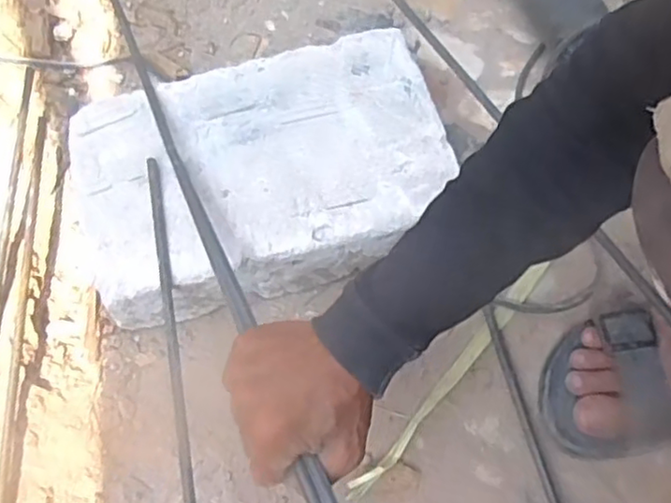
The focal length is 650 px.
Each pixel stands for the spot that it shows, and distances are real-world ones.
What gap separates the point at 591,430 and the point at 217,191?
35.5 cm

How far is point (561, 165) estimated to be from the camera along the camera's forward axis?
0.346 m

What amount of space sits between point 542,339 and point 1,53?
0.645 meters

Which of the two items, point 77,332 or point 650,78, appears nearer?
point 650,78

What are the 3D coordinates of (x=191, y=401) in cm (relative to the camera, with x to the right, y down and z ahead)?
(-13.0, 13.5, 57.7)

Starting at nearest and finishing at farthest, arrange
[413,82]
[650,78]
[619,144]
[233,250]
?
[650,78]
[619,144]
[233,250]
[413,82]

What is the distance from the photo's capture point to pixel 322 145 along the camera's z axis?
1.806 feet

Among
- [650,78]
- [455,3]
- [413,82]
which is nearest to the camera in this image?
[650,78]

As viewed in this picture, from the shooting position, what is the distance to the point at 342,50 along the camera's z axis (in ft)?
1.930

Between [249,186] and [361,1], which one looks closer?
[249,186]

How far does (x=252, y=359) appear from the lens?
1.294 ft

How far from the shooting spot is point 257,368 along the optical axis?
0.389 meters

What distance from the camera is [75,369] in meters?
0.572

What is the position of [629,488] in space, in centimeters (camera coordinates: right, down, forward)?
(23.3, 18.8, 53.0)

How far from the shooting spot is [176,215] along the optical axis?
1.759ft

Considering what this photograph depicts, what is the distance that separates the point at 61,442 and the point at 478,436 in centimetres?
35.3

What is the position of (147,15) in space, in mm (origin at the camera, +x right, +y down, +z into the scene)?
(-224, -281, 760)

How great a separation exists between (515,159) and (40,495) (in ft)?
1.458

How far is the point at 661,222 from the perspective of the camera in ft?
0.760

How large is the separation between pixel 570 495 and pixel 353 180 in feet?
1.001

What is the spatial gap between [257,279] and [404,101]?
19.9cm

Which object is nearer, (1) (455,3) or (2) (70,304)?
(2) (70,304)

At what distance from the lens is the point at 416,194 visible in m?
0.526
